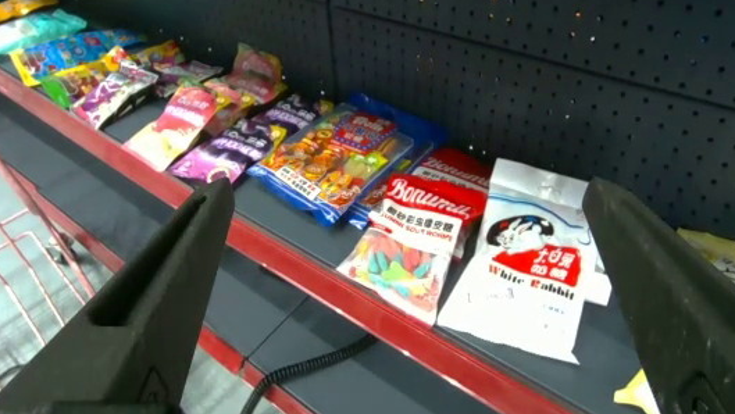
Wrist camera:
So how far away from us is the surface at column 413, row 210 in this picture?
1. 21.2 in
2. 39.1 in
1
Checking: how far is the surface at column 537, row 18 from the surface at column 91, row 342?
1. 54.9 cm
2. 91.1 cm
1
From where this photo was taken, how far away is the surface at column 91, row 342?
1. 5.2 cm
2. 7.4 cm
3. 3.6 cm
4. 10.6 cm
2
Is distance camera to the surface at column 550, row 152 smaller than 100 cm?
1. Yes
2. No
1
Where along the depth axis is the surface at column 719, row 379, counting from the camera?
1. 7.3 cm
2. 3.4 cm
1
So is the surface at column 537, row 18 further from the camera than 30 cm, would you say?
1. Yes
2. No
1
